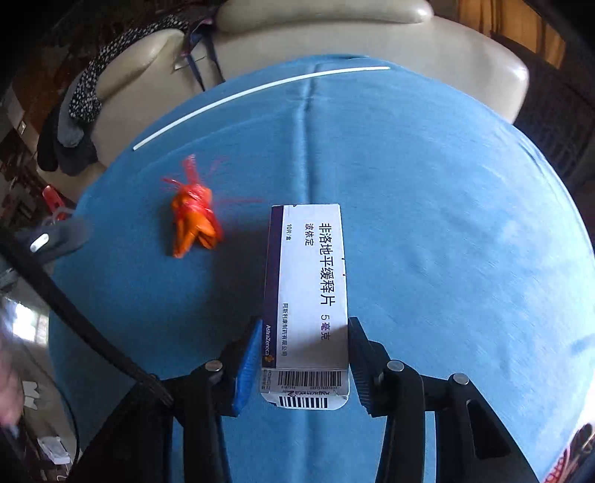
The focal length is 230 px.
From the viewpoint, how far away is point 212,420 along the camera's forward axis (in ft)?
0.170

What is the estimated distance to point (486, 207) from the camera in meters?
0.165

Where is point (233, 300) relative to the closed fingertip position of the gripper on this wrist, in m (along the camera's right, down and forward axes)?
(-0.050, -0.008, 0.028)

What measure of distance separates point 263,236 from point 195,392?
13.2 cm

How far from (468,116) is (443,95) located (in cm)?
8.1

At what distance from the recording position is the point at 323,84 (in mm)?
307

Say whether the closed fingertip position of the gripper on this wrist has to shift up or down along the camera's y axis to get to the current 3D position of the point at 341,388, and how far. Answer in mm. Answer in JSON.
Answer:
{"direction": "down", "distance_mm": 22}

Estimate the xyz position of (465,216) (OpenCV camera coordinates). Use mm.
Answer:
(146, -40, 164)

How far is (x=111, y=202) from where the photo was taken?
244mm

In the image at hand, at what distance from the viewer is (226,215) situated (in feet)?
0.632

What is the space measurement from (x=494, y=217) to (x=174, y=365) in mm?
304

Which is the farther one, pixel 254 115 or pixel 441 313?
pixel 254 115

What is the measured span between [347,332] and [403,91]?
1.305 feet

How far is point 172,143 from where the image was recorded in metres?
0.282

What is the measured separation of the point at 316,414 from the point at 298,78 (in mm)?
491

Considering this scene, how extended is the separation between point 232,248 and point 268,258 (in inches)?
2.39

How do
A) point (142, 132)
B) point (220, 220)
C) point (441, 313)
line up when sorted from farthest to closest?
point (142, 132), point (220, 220), point (441, 313)

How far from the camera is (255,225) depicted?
0.183 metres

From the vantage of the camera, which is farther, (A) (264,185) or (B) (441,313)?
(A) (264,185)

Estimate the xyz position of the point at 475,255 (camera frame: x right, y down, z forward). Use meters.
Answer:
(0.142, -0.005, 0.148)

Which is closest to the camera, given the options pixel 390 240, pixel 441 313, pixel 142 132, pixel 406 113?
pixel 441 313

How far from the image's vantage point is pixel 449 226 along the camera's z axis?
0.529 feet

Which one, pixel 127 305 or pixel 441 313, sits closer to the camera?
pixel 441 313

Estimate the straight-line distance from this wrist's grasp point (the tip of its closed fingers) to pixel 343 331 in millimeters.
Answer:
31

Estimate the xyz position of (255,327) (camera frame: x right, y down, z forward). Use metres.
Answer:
(-0.022, 0.031, 0.104)

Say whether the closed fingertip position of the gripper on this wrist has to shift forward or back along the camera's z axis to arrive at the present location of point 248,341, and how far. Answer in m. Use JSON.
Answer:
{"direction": "back", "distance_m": 0.035}

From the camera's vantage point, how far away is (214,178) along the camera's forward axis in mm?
218
